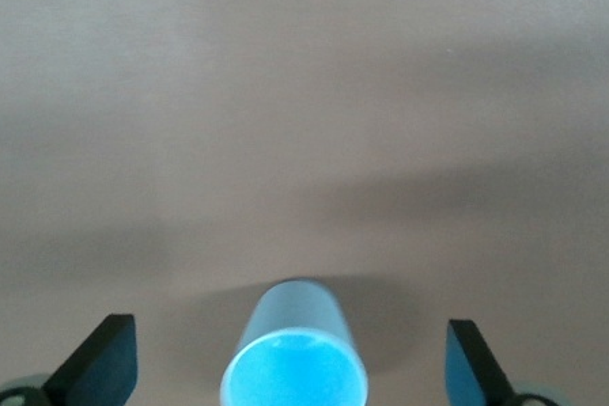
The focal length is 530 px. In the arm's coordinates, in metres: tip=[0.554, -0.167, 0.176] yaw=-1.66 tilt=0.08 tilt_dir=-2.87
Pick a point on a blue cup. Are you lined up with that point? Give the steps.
Blue cup: at (295, 386)
Where the gripper would land: (301, 197)
Error right in the picture ≈ -0.007 m
Error up in the picture ≈ -0.113 m
Picture right, in the arm's axes = (cos(yaw), sin(yaw)) = (cos(-1.66), sin(-1.66)) = (-0.089, -0.996)
Picture up, in the arm's axes = (-sin(yaw), cos(yaw)) = (0.996, -0.089)
Move = error right × picture right + error up × picture up = -0.007 × (-0.089, -0.996) + (-0.113) × (0.996, -0.089) = (-0.112, 0.017) m
Target = tip + move = (0.554, -0.167) + (-0.112, 0.017) = (0.442, -0.150) m
Length of the move = √((-0.112)² + 0.017²) = 0.113 m
Lined up (within 0.02 m)? 0.113 ≥ 0.02, so no
